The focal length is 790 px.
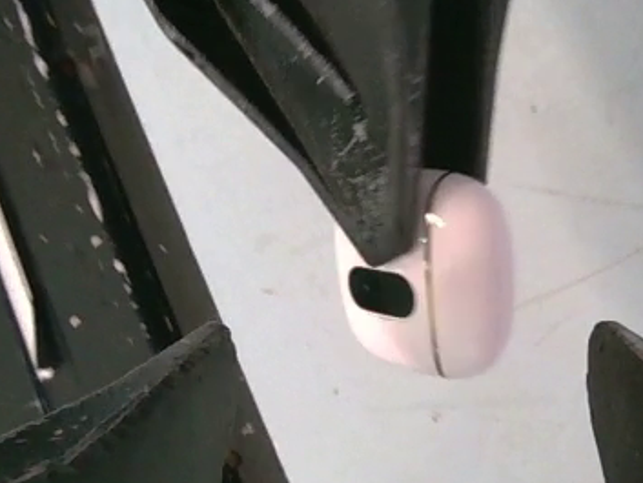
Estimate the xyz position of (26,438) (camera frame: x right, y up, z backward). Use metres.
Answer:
(-0.035, -0.023, -0.097)

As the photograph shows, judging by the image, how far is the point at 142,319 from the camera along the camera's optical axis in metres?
0.373

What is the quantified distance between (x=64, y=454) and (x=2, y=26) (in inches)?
14.78

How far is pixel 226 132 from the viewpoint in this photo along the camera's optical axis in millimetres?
375

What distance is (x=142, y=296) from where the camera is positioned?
14.85 inches

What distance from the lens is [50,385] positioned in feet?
1.250

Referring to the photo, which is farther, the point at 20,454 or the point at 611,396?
the point at 611,396

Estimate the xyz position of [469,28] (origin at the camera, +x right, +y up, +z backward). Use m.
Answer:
(0.033, 0.047, -0.171)

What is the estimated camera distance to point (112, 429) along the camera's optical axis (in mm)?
97

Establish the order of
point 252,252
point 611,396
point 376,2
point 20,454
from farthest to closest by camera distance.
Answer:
point 252,252 → point 376,2 → point 611,396 → point 20,454

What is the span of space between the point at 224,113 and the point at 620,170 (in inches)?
7.16

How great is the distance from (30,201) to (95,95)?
0.198 feet

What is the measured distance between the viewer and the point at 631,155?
31.9cm

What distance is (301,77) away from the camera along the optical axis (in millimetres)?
167

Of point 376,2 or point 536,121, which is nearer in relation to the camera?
point 376,2

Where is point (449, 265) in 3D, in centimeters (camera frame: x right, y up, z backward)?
(2.9, -0.5, -17.5)

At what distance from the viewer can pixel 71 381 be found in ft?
1.242

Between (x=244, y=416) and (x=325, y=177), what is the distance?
21.6 centimetres

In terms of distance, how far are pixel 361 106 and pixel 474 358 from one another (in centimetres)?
6.7

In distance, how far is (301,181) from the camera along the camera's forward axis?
361 millimetres

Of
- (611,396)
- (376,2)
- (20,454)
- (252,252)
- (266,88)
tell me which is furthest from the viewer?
(252,252)

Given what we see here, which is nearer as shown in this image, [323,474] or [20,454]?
[20,454]

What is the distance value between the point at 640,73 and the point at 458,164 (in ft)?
0.602
